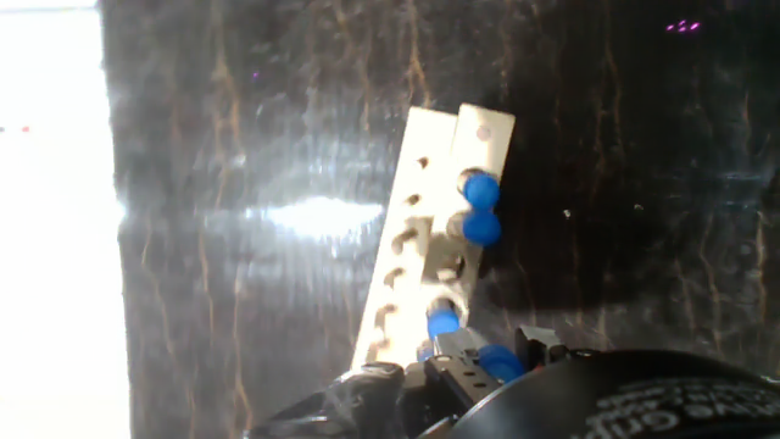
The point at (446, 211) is 8.1 cm above the tabletop.
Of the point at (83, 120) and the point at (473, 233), the point at (83, 120) is lower.
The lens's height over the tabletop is 43.0 cm.
